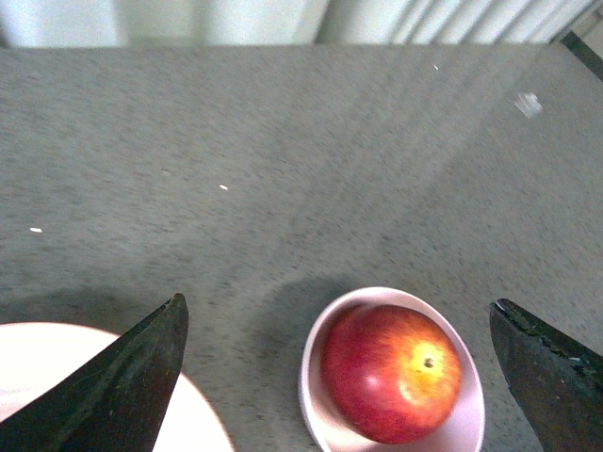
Operator: Suppose the image is cut down the middle and the two halves trade places. Would the part of the plate at (40,353) then sit in the left-hand half?
Robot: no
Operator: For someone facing the lens head-on, which arm, right or left, would have to reach across their body to touch the bowl at (459,433)?
Robot: right
Operator: Suppose a fan blew on the bowl at (459,433) from the side that faces the centre of the picture. Which way would it get pushed, right or left?
Robot: right
